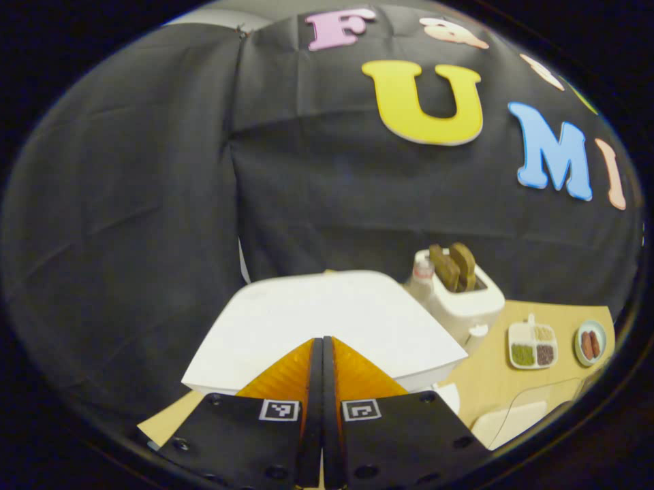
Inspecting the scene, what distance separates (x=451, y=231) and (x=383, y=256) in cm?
23.2

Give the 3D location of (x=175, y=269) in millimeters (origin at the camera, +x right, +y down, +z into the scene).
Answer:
(-495, 89, 582)

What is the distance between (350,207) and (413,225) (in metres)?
0.197

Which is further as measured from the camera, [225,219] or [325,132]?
[225,219]

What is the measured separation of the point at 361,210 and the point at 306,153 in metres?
0.258

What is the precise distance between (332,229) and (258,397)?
2.100ft

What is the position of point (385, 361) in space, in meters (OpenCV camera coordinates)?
(0.046, 0.102, 0.142)

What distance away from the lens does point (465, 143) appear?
42.1cm

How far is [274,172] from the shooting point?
67.5 cm

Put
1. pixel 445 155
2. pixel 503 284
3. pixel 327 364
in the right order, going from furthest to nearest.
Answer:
pixel 503 284, pixel 445 155, pixel 327 364

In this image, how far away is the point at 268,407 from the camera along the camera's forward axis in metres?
0.059

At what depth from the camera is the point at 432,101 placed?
0.401 meters

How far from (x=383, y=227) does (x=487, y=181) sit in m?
0.348

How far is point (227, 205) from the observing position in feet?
2.406

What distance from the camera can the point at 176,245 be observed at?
0.576 m

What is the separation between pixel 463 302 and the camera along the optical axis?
0.924ft

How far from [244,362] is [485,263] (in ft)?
2.251

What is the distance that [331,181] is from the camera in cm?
61.9

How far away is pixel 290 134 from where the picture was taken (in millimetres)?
590

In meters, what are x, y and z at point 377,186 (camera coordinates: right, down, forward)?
(0.142, -0.187, 0.575)

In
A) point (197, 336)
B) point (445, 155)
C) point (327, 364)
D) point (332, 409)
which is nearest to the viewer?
point (332, 409)

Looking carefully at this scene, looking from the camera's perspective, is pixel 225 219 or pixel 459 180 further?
pixel 225 219
